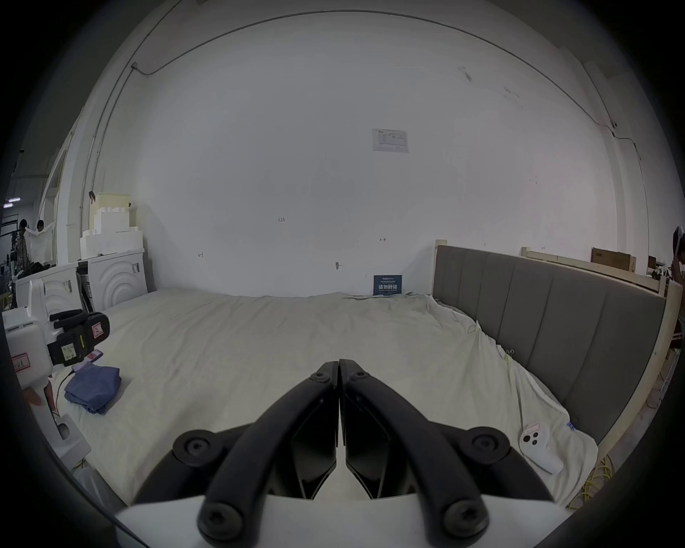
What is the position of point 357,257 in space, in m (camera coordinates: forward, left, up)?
(1.205, -0.087, 0.105)

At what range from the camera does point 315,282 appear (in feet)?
4.06

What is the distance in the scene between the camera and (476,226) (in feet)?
3.76

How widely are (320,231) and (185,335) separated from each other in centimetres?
89.2

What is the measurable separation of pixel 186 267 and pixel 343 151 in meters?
1.39

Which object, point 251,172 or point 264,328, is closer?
point 264,328

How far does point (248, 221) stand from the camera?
1.17m

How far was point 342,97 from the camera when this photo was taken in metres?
1.00

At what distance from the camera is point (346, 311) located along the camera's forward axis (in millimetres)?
917

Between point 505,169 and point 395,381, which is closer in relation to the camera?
point 395,381

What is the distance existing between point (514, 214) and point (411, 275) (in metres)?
0.98

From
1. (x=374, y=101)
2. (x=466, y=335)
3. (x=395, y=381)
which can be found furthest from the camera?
(x=374, y=101)

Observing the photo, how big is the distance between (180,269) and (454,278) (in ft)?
5.98

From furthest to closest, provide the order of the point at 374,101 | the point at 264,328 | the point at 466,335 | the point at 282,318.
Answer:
the point at 374,101 → the point at 282,318 → the point at 264,328 → the point at 466,335

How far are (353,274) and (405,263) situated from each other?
1.075 ft

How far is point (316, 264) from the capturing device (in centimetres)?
121.7

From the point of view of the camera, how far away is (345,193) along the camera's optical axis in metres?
1.14

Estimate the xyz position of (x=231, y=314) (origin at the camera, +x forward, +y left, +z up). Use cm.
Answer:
(85.3, 52.4, -18.6)

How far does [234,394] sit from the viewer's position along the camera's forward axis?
1.248 ft

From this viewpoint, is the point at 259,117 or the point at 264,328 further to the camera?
the point at 259,117

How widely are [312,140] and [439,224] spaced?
3.114ft

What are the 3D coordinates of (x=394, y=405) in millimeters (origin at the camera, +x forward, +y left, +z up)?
(63, -19, -48)

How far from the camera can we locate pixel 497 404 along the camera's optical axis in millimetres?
298
